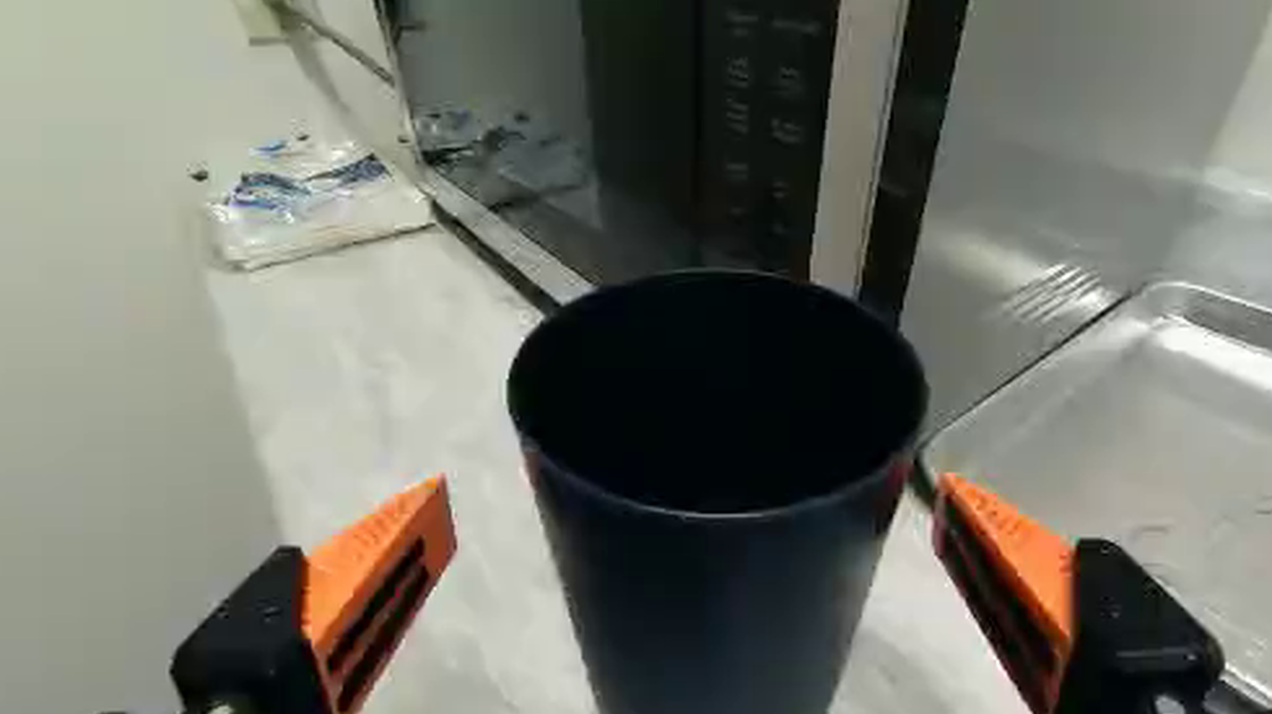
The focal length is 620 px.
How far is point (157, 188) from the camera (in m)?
0.576
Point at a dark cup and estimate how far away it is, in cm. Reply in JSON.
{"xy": [720, 419], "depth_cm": 19.1}
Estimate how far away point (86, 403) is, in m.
0.621
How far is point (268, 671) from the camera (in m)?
0.104
